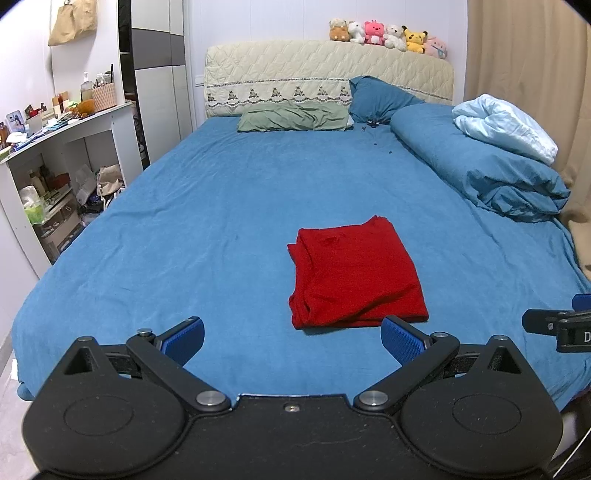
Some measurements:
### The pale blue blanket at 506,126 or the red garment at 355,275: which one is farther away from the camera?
The pale blue blanket.

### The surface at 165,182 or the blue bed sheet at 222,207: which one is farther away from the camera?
The surface at 165,182.

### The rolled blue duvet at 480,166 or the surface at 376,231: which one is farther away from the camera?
The rolled blue duvet at 480,166.

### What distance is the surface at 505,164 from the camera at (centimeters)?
Roughly 63.6 cm.

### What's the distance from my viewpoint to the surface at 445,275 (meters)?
Roughly 0.512 m.

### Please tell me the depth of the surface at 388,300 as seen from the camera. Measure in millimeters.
Roughly 429 mm.

